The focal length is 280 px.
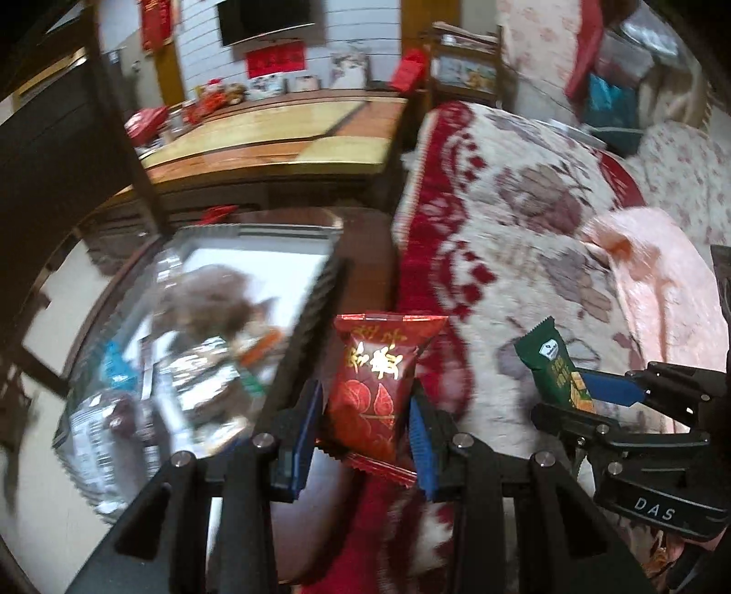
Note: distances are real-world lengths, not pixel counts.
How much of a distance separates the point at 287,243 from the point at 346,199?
0.28 metres

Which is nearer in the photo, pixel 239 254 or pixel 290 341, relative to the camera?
pixel 290 341

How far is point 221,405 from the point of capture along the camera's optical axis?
16.3 cm

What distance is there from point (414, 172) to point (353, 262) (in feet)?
0.83

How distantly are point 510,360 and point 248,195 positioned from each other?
22.99 inches

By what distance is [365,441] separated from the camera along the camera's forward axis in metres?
0.10

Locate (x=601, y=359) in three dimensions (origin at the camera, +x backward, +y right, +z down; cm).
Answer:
(-21.4, 25.5, 4.6)

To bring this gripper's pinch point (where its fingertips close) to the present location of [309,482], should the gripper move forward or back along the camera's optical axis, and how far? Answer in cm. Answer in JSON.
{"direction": "forward", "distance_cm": 3.1}

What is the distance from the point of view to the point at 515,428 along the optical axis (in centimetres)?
18.1

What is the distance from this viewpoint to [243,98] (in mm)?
1468

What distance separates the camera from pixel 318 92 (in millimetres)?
1345

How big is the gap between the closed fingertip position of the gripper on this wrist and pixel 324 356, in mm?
96

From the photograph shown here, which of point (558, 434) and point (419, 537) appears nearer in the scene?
point (558, 434)

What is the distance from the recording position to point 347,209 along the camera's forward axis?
1.152ft

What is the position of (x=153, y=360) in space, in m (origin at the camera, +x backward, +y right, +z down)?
(-0.193, -0.182, 0.039)

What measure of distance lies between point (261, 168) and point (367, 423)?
0.52m

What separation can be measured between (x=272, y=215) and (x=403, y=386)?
1.076ft

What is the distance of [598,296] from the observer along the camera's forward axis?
0.28m

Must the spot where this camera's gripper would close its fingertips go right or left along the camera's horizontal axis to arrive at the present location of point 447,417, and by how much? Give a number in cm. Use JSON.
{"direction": "right", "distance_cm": 2.9}

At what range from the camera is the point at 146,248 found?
35.2cm

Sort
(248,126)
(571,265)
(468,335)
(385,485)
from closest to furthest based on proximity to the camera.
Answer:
(385,485) → (468,335) → (571,265) → (248,126)

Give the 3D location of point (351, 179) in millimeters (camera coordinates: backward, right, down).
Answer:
(-474, -20, -251)

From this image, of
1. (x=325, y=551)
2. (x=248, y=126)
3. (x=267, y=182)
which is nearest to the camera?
(x=325, y=551)

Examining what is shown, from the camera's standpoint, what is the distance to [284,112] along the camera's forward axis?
804 millimetres

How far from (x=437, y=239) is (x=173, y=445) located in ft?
1.15

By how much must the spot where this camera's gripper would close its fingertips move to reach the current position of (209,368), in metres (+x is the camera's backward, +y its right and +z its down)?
(-0.037, -0.103, 0.001)

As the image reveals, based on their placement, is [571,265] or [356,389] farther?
[571,265]
